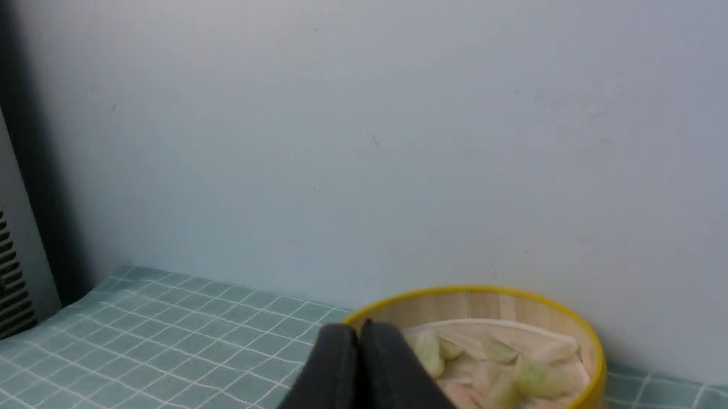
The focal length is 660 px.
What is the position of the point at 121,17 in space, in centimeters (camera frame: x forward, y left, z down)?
(89.1, 32.9, -25.4)

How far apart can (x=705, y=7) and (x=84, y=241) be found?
3.425 feet

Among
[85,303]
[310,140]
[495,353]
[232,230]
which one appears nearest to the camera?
[495,353]

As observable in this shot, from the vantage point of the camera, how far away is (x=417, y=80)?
662 millimetres

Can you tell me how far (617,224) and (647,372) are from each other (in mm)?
144

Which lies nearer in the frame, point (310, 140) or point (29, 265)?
point (310, 140)

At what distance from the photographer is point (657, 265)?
0.593 metres

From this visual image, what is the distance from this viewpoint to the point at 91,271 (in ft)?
4.011

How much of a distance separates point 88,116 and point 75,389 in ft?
1.400

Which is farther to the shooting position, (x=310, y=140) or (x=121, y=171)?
(x=121, y=171)

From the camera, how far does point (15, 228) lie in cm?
102.4

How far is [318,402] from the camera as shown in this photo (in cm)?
8.7

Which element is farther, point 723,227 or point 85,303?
point 85,303

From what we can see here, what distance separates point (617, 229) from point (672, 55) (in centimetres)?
15.8

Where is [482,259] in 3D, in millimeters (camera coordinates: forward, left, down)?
(699, -123, 57)

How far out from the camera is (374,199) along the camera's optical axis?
0.754m

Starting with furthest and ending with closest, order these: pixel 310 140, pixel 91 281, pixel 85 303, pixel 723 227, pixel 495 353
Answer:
1. pixel 91 281
2. pixel 85 303
3. pixel 310 140
4. pixel 495 353
5. pixel 723 227

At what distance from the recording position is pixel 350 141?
741mm

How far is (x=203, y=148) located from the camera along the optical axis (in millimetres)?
895

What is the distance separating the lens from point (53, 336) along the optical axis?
979 mm

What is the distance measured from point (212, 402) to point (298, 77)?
37.6 cm

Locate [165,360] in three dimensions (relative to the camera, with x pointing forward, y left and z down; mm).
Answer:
(849, 256, 201)

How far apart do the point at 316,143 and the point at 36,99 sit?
593 millimetres
